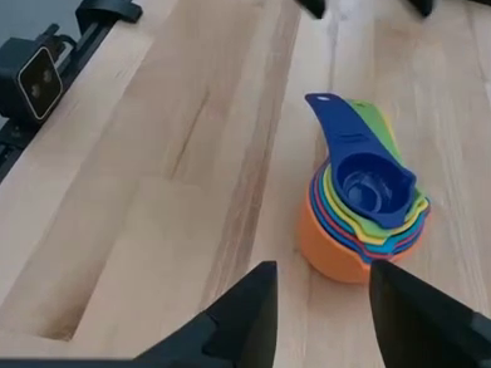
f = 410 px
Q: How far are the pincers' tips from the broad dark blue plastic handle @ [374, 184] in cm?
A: 18.2 cm
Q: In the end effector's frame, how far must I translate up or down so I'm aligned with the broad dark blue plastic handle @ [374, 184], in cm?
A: down by 2.7 cm
